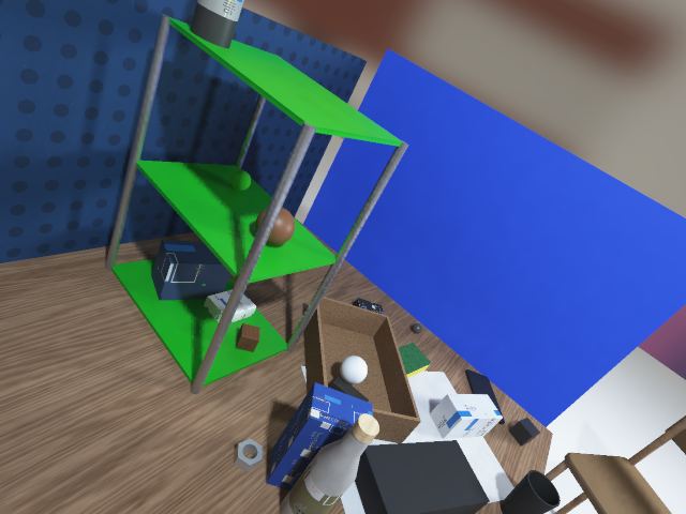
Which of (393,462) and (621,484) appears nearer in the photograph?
(393,462)

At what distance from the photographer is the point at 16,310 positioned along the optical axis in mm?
678

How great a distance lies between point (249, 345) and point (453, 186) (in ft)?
2.491

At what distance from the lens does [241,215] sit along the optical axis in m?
0.742

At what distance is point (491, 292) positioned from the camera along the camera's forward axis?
3.992ft

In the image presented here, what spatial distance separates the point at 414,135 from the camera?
4.114ft

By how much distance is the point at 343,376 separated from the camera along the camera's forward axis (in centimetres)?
82.9

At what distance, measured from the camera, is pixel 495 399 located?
107.0 centimetres

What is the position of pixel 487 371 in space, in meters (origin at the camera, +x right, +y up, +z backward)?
(0.446, -0.353, -1.269)

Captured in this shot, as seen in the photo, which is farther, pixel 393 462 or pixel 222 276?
pixel 222 276

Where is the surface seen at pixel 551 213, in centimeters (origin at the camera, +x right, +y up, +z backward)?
(55.5, 11.6, -109.2)

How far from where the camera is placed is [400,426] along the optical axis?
78.3 centimetres

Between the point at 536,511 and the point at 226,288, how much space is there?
2.488ft

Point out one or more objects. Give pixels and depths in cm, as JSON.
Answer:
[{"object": "box", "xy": [465, 416], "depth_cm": 85.7}, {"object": "cup", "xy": [528, 499], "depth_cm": 74.7}, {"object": "ball", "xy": [240, 180], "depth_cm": 79.2}]

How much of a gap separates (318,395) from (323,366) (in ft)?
0.620

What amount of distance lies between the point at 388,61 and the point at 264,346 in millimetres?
931

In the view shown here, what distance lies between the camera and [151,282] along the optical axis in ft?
2.807
